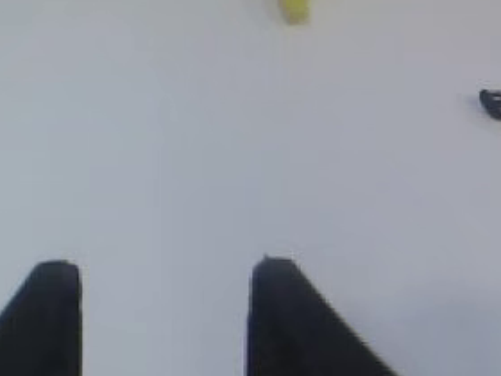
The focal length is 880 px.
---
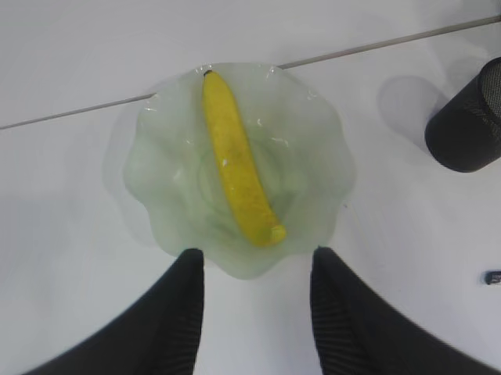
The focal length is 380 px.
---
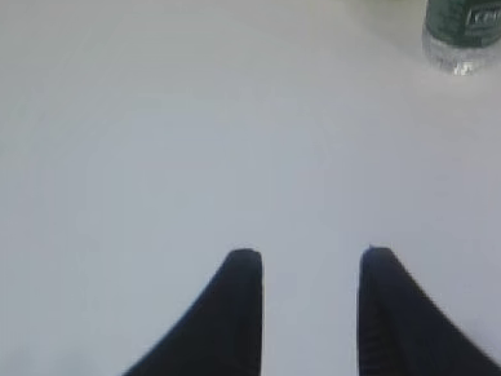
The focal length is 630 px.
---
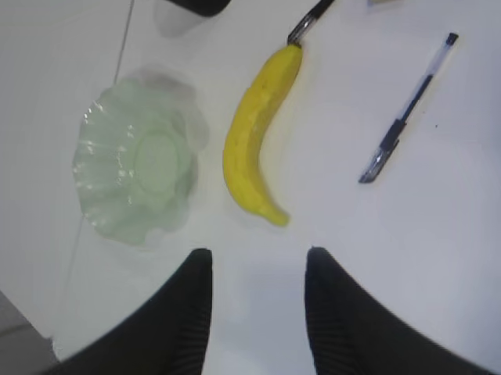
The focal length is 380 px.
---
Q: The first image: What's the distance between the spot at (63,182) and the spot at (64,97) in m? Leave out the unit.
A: 0.046
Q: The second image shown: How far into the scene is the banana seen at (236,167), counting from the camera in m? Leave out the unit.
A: 0.382
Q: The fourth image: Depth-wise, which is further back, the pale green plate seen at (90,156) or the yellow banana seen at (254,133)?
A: pale green plate
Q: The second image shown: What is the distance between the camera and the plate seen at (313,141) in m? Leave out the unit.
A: 0.410
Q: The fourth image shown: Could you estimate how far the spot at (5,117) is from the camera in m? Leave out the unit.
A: 0.810
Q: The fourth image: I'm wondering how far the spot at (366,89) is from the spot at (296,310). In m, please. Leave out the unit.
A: 0.244
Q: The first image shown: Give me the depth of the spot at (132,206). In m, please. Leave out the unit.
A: 0.377
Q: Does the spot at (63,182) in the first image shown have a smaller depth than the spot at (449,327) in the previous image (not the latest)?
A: nope
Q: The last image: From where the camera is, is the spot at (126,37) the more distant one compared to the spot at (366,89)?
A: yep
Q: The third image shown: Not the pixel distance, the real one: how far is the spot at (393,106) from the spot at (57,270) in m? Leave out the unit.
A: 0.246
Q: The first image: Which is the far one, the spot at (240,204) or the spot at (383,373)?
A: spot at (240,204)
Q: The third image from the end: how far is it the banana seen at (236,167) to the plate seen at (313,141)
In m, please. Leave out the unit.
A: 0.090
